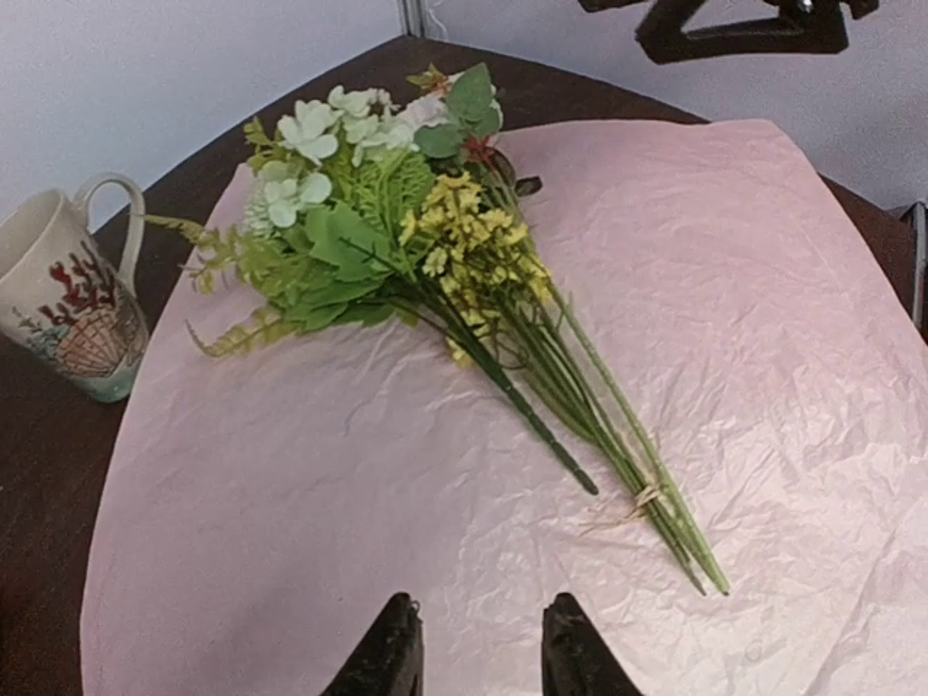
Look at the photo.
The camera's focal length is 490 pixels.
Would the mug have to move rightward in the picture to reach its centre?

yes

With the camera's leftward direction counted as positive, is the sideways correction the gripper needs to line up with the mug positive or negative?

positive

